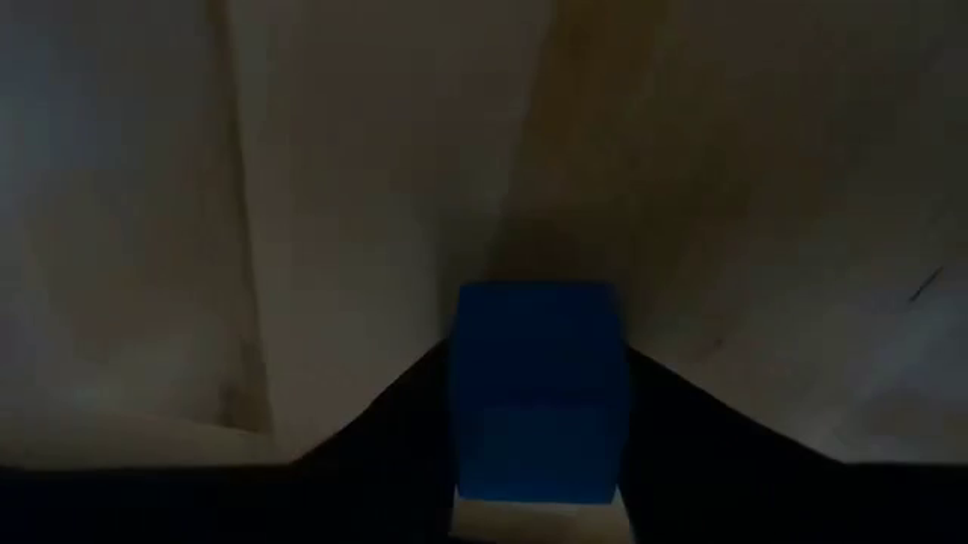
The physical width of the small blue cube comes out to 0.029m.
